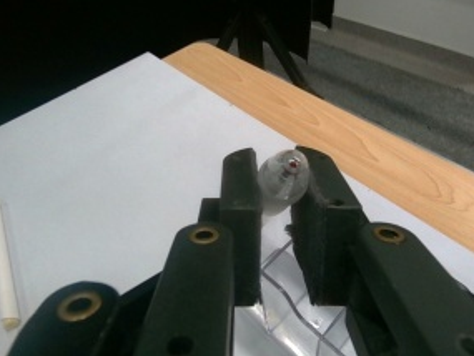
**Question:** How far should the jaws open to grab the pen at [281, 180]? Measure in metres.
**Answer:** 0.012 metres

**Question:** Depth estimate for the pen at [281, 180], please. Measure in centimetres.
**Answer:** 8.6 centimetres

